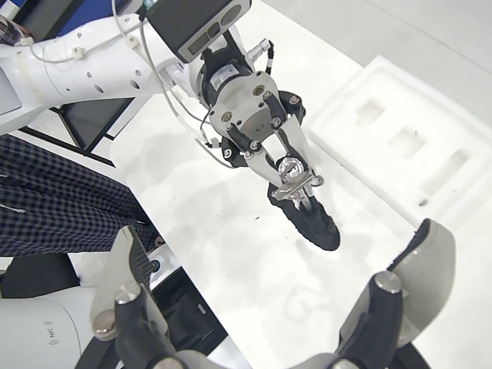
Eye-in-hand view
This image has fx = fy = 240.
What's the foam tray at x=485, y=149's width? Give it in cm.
21.6 cm
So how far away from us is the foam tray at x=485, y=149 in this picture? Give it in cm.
38.7 cm
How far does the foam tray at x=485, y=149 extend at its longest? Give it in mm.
313 mm
